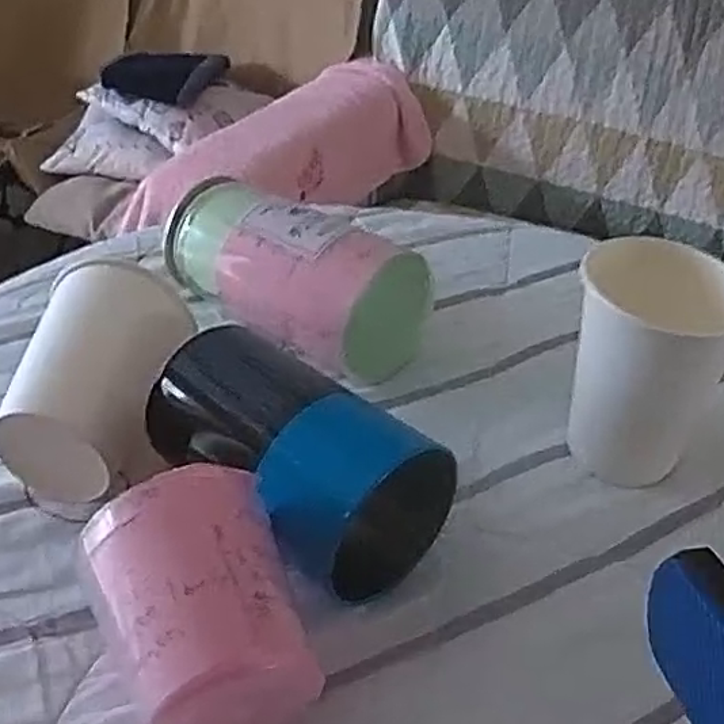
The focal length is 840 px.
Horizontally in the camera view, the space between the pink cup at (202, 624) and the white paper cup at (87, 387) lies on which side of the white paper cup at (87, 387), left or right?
Right
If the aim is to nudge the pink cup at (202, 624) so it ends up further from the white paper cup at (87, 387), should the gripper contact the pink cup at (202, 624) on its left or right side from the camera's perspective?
Left
